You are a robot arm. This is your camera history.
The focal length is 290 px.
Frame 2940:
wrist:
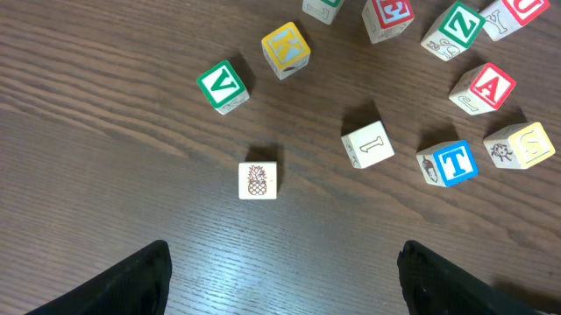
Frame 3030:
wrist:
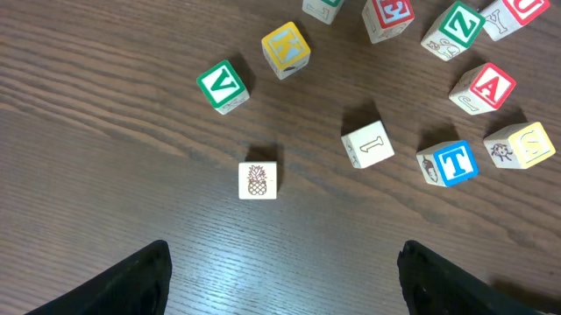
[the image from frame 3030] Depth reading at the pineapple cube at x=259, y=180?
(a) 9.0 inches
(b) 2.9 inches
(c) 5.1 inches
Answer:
(a)
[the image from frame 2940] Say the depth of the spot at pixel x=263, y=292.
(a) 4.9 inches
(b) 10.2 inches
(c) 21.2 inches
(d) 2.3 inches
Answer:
(b)
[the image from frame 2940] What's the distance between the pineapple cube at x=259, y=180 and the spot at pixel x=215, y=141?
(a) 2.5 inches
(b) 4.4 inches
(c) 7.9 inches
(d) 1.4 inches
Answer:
(a)
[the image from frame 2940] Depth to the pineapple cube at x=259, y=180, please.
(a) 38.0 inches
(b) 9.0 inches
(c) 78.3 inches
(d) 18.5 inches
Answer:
(b)
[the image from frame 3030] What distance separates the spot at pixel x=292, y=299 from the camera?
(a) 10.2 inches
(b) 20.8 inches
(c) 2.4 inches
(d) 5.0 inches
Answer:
(a)
